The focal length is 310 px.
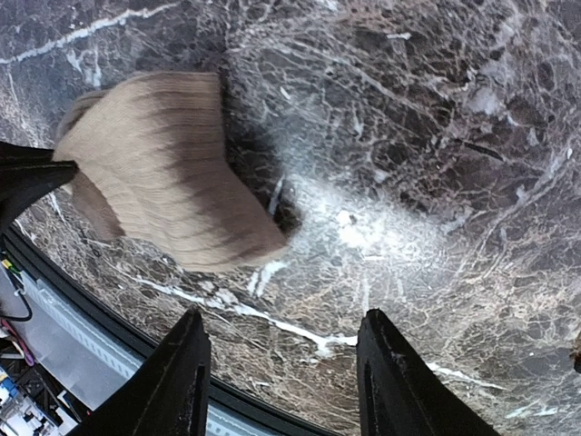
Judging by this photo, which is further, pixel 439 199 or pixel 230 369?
pixel 230 369

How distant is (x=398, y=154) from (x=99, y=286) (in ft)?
0.827

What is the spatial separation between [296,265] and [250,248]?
0.132 ft

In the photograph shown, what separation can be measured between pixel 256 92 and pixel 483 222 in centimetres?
10.9

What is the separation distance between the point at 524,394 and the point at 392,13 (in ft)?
0.740

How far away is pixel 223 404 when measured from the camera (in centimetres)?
24.7

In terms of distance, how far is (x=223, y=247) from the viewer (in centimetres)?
11.4

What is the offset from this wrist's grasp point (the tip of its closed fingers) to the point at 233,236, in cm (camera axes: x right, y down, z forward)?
(-1.9, -2.3, 3.4)

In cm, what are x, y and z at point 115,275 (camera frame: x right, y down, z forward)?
(-12.9, 4.4, 21.7)

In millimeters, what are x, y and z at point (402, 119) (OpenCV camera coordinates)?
(45, -37, 107)

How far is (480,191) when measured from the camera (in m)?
0.106

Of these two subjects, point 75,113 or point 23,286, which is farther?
point 23,286

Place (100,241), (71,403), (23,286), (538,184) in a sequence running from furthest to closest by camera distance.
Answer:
(71,403)
(23,286)
(100,241)
(538,184)

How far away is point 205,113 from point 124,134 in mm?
31

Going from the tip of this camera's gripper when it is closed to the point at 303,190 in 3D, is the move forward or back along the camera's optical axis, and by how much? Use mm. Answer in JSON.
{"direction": "forward", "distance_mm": 53}

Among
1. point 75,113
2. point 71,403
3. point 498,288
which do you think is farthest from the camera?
point 71,403

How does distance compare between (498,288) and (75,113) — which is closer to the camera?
(498,288)

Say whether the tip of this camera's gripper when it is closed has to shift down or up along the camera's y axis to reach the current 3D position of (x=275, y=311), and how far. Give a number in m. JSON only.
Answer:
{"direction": "down", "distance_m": 0.022}

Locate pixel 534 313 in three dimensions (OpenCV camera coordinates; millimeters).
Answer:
(127, 48, 116)

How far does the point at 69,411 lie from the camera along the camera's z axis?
2.057ft

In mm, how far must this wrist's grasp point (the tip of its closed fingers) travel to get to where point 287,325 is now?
96

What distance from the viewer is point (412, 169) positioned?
0.371 feet

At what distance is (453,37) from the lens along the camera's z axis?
87mm

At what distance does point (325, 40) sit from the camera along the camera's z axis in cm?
10.4

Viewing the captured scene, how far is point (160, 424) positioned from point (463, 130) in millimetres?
127

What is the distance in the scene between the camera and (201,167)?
0.362ft

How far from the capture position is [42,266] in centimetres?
27.7
